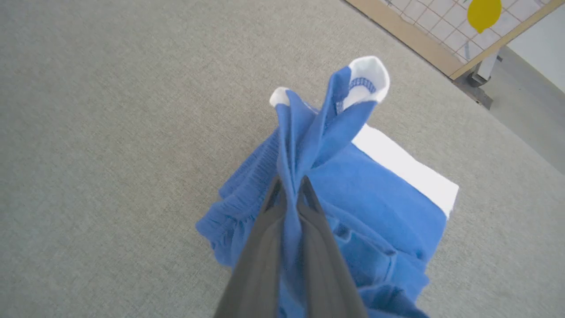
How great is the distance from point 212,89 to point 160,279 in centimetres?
15.6

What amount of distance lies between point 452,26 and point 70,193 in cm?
84.6

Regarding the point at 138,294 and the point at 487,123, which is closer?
the point at 138,294

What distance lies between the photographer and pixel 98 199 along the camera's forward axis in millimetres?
163

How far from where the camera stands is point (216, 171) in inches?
6.93

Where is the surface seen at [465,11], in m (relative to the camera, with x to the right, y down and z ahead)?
(0.467, -0.374, 0.535)

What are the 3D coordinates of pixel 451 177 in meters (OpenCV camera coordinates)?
(0.160, 0.019, 0.204)

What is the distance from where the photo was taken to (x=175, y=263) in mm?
159

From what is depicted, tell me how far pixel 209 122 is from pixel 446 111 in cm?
23.9

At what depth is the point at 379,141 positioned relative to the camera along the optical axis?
201mm

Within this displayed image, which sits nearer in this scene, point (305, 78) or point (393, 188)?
point (393, 188)

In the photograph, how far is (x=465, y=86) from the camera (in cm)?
70.4

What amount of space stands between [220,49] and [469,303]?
1.027ft

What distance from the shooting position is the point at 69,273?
153 mm

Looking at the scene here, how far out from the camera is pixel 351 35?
236 mm

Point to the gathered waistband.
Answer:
(247, 194)

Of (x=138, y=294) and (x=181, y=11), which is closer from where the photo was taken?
(x=138, y=294)

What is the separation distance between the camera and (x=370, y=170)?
148 mm
